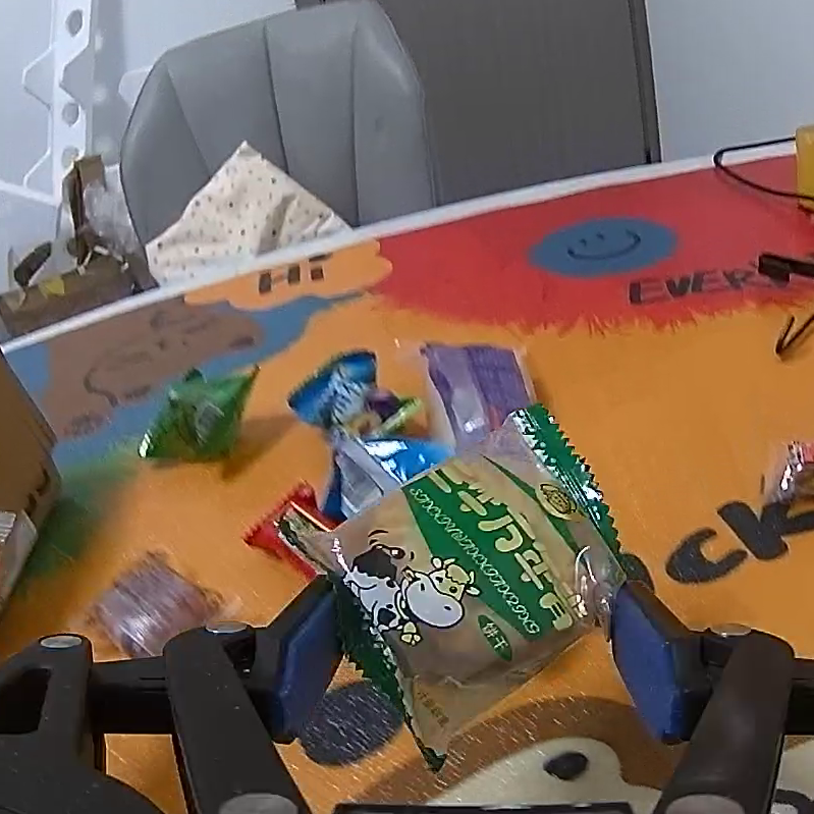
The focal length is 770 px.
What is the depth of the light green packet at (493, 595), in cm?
14.7
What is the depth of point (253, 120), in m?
1.046
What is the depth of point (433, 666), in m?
0.125
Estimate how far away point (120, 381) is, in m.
0.451
